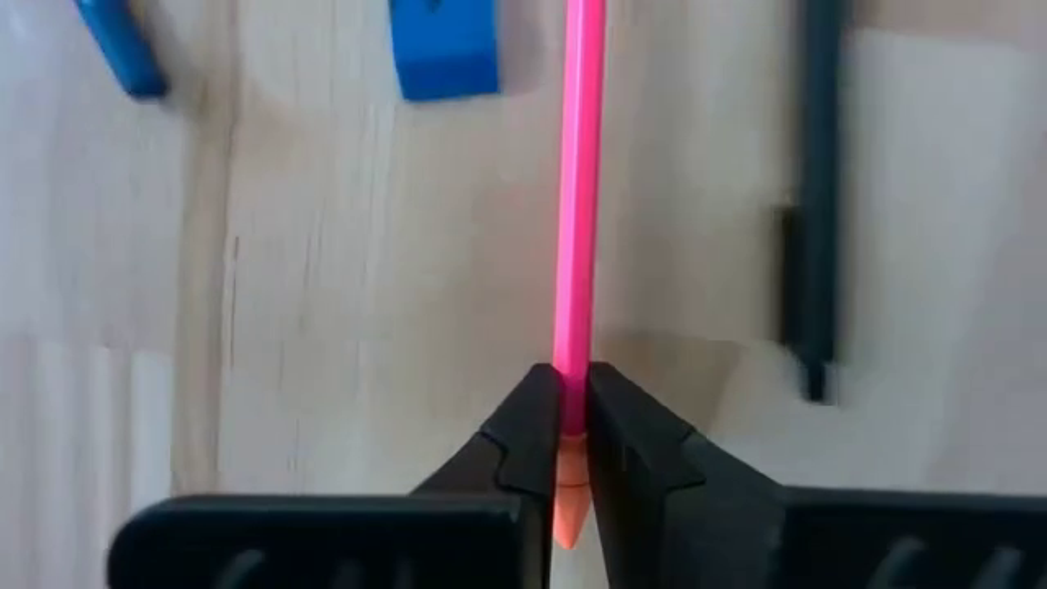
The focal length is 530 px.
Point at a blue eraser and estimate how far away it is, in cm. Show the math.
Location: (445, 30)
Edge pixels: (394, 51), (497, 45)
Size in the image = sqrt((497 - 394)^2 + (51 - 45)^2) = 103 px
Real size: about 2.1 cm
Distance from the camera = focal length * real size / size in the image = 530 * 2.1 / 103 = 10.8 cm
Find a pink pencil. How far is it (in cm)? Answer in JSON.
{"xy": [583, 59], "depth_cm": 9.8}
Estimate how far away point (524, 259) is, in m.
0.117
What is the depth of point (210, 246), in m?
0.116
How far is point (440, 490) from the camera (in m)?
0.060
